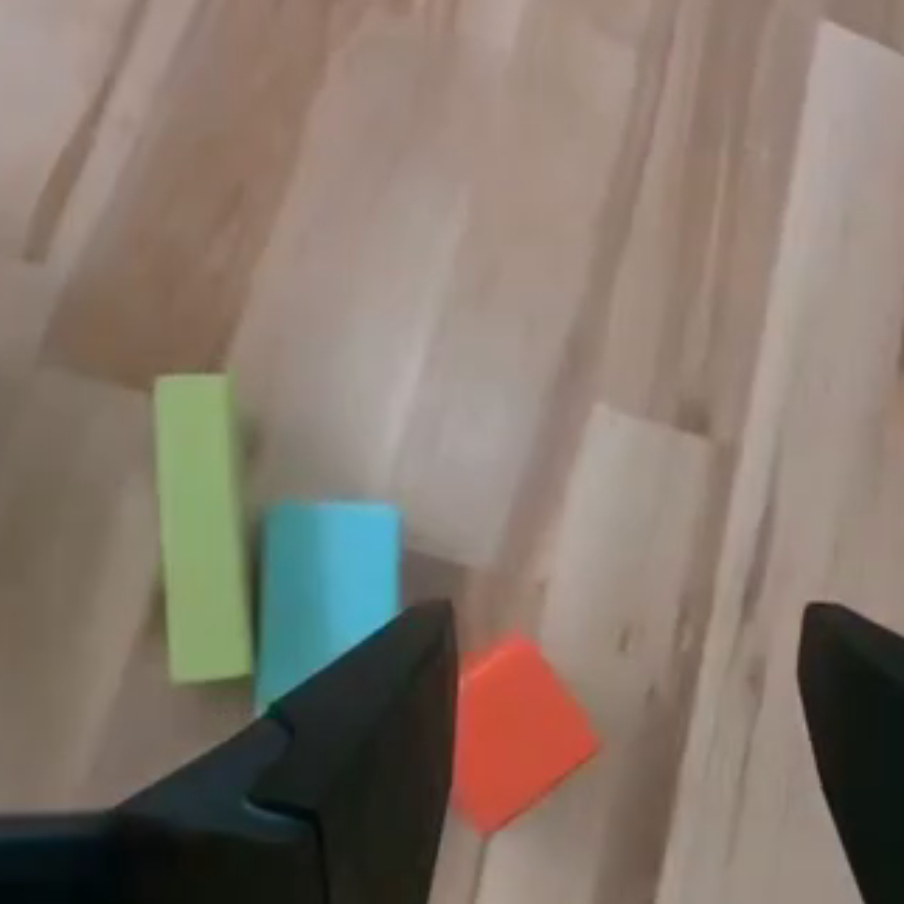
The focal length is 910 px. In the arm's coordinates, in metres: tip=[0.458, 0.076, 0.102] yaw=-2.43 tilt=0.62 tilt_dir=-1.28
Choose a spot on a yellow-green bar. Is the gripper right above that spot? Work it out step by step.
Yellow-green bar: at (195, 562)
Spot straight below the gripper: (507, 667)
Error right in the picture ≈ -0.063 m
Error up in the picture ≈ 0.020 m
Picture right, in the arm's axes = (cos(yaw), sin(yaw)) = (cos(-2.43), sin(-2.43)) = (-0.757, -0.653)
Picture up, in the arm's axes = (-sin(yaw), cos(yaw)) = (0.653, -0.757)
Move = error right × picture right + error up × picture up = -0.063 × (-0.757, -0.653) + 0.020 × (0.653, -0.757) = (0.061, 0.026) m
Goal = tip + move = (0.458, 0.076) + (0.061, 0.026) = (0.519, 0.102) m
Length of the move = √(0.061² + 0.026²) = 0.066 m
Lined up (within 0.02 m)? 0.066 ≥ 0.02, so no
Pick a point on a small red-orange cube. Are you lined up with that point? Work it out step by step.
Small red-orange cube: at (517, 734)
Spot straight below the gripper: (507, 667)
Error right in the picture ≈ 0.002 m
Error up in the picture ≈ -0.014 m
Picture right, in the arm's axes = (cos(yaw), sin(yaw)) = (cos(-2.43), sin(-2.43)) = (-0.757, -0.653)
Picture up, in the arm's axes = (-sin(yaw), cos(yaw)) = (0.653, -0.757)
Move = error right × picture right + error up × picture up = 0.002 × (-0.757, -0.653) + (-0.014) × (0.653, -0.757) = (-0.011, 0.009) m
Goal = tip + move = (0.458, 0.076) + (-0.011, 0.009) = (0.447, 0.085) m
Length of the move = √((-0.011)² + 0.009²) = 0.014 m
Lined up (within 0.02 m)? 0.014 < 0.02, so yes
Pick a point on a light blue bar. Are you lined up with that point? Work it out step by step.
Light blue bar: at (327, 602)
Spot straight below the gripper: (507, 667)
Error right in the picture ≈ -0.037 m
Error up in the picture ≈ 0.014 m
Picture right, in the arm's axes = (cos(yaw), sin(yaw)) = (cos(-2.43), sin(-2.43)) = (-0.757, -0.653)
Picture up, in the arm's axes = (-sin(yaw), cos(yaw)) = (0.653, -0.757)
Move = error right × picture right + error up × picture up = -0.037 × (-0.757, -0.653) + 0.014 × (0.653, -0.757) = (0.037, 0.014) m
Goal = tip + move = (0.458, 0.076) + (0.037, 0.014) = (0.495, 0.090) m
Length of the move = √(0.037² + 0.014²) = 0.040 m
Lined up (within 0.02 m)? 0.040 ≥ 0.02, so no
